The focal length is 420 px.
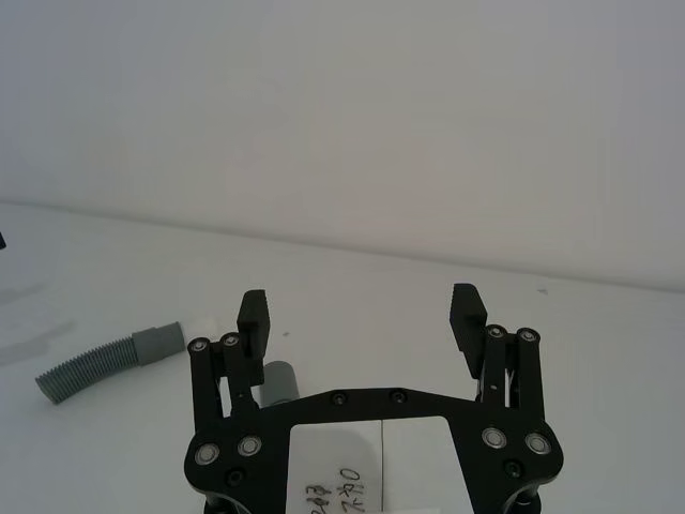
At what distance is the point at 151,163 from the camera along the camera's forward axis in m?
0.464

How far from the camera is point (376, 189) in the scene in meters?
0.428

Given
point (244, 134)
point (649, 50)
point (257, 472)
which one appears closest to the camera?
point (257, 472)

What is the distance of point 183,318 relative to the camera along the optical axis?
14.58 inches

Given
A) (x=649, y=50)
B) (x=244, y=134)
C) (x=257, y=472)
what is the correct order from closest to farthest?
(x=257, y=472)
(x=649, y=50)
(x=244, y=134)

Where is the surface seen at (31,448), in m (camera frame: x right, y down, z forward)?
(-0.201, 0.123, 0.267)

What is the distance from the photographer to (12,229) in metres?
0.474

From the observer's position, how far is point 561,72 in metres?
0.334

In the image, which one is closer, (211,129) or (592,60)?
(592,60)

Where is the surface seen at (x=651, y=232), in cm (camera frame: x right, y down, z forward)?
(29.5, -2.3, 40.0)

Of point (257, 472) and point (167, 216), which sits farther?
point (167, 216)

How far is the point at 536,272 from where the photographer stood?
447 millimetres

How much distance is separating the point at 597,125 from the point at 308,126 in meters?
0.254

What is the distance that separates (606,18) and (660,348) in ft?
0.907

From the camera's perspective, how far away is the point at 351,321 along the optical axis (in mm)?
377

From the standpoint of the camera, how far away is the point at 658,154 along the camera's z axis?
0.358 meters

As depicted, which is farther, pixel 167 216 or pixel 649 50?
pixel 167 216

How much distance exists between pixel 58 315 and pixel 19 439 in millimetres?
123

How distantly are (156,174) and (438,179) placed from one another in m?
0.308

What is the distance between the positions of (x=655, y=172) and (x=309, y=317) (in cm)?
33.2

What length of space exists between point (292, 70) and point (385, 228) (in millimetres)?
182

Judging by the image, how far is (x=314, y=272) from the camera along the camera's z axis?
434mm

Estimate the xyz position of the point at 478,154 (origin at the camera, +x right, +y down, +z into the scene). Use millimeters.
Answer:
(124, -94, 386)
